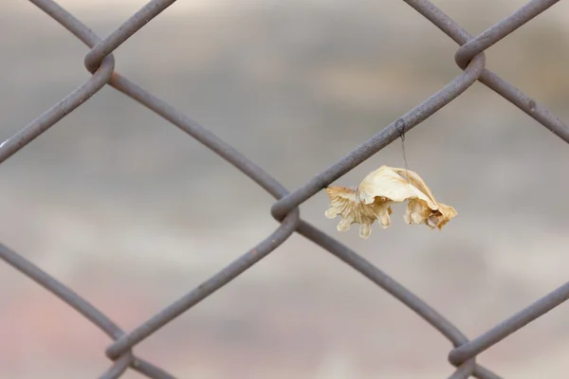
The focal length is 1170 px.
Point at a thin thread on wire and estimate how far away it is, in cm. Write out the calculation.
Position in the image: (402, 135)
Endpoints: (399, 118), (408, 183)
Apparent span = sqrt((408 - 399)^2 + (183 - 118)^2) = 66 px
Real span ≈ 1.4 cm
Depth = focal length * real span / apparent span = 1170 * 1.4 / 66 = 24.8 cm
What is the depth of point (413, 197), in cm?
25.8
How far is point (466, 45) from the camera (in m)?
0.255
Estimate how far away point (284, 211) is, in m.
0.279
